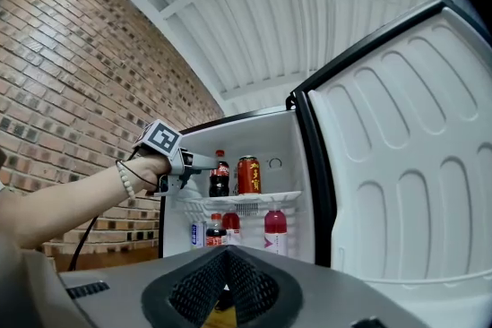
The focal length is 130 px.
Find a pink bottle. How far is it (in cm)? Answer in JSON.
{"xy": [274, 220], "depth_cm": 35.7}
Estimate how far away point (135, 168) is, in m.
0.222
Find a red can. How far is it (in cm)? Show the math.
Pixel: (248, 167)
Opposite edges: (247, 156), (249, 192)
Apparent span = sqrt((249 - 247)^2 + (192 - 156)^2) = 36 px
Real span ≈ 10.4 cm
Depth = focal length * real span / apparent span = 130 * 10.4 / 36 = 37.6 cm
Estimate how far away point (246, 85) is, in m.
1.812
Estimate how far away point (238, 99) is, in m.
2.002
